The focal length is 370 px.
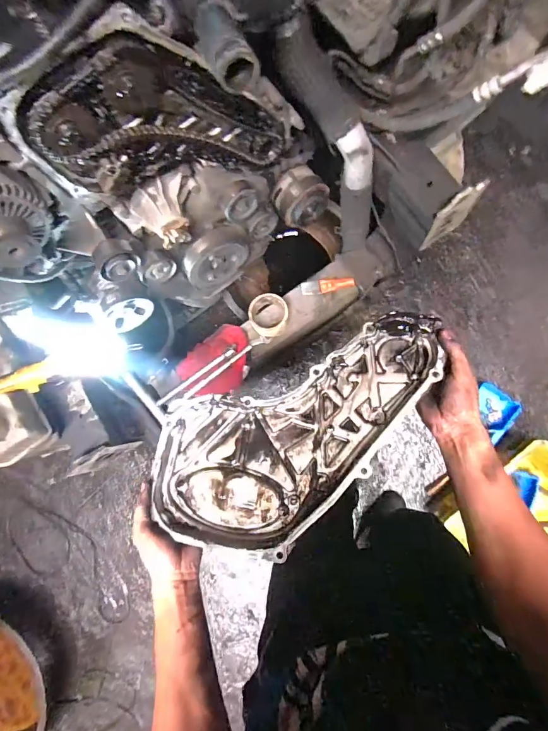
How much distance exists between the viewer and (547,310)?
1359 millimetres

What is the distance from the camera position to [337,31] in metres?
0.592

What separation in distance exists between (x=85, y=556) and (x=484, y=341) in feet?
5.646

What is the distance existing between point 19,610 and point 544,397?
2092 mm

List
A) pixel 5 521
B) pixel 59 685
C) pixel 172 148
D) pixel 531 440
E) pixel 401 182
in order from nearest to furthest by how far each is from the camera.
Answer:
pixel 172 148 < pixel 401 182 < pixel 531 440 < pixel 59 685 < pixel 5 521

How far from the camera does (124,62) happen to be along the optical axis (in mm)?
457

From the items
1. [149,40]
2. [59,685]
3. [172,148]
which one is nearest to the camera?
[149,40]

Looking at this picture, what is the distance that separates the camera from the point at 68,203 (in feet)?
1.957

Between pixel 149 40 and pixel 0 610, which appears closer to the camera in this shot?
pixel 149 40

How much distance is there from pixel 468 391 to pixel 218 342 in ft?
1.939

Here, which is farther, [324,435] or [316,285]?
[316,285]

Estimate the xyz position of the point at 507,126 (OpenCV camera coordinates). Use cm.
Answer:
(87.1, -89.0, 138.7)

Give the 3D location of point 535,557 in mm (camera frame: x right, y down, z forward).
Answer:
(266, 195, 379)

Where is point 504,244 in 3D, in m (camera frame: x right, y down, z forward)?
(0.944, -0.495, 1.524)

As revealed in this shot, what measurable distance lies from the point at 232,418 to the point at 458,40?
90.0 cm

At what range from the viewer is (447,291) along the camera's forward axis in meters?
1.390

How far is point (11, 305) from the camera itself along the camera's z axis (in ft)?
2.524

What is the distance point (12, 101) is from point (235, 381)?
626 millimetres

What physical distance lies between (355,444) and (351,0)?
713 millimetres

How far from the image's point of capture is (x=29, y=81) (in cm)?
41.9

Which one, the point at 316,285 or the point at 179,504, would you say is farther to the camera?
the point at 316,285

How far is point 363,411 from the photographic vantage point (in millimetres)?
523

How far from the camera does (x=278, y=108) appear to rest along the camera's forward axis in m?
0.632
